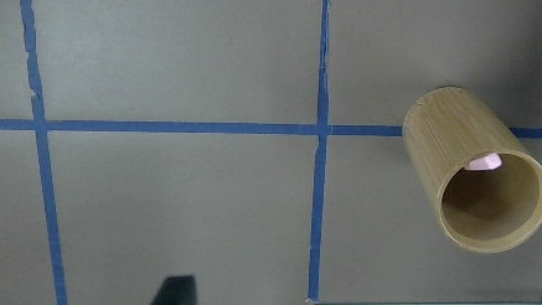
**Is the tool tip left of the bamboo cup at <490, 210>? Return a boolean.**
True

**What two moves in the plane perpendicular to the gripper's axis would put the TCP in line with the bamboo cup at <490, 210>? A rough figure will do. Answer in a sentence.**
The sideways and vertical offset from the gripper's axis to the bamboo cup at <490, 210> is 11cm right and 8cm down.

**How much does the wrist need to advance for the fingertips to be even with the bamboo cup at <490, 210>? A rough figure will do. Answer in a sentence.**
Ignoring sideways offset, the bamboo cup at <490, 210> is ahead of the fingertips along the gripper's pointing direction by 28cm.

